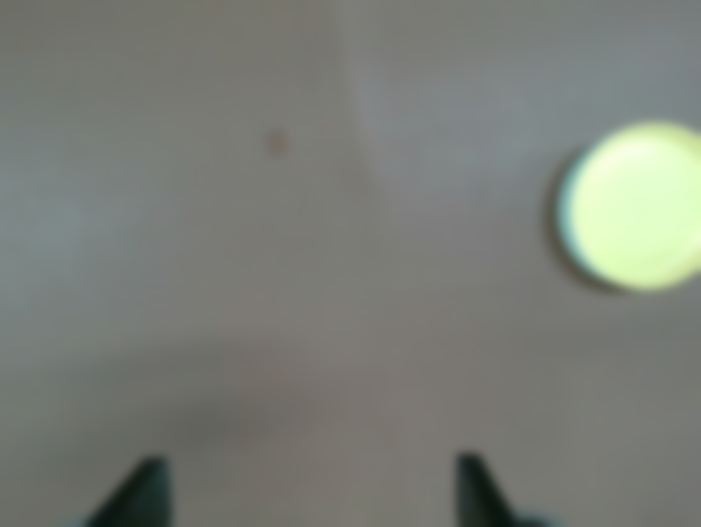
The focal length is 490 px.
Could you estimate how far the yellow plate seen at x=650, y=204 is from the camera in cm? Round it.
57 centimeters.
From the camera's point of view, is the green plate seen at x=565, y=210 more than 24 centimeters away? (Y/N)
Y.
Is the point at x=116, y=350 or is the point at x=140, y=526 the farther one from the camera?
The point at x=116, y=350.
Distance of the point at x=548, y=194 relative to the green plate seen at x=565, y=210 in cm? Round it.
3 centimeters.
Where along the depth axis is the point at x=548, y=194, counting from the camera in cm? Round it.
58 centimeters.
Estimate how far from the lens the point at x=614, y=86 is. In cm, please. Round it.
57 centimeters.
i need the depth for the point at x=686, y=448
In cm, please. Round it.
60 centimeters.
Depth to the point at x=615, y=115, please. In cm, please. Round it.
57 centimeters.
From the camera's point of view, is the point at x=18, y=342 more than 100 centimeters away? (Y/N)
N.
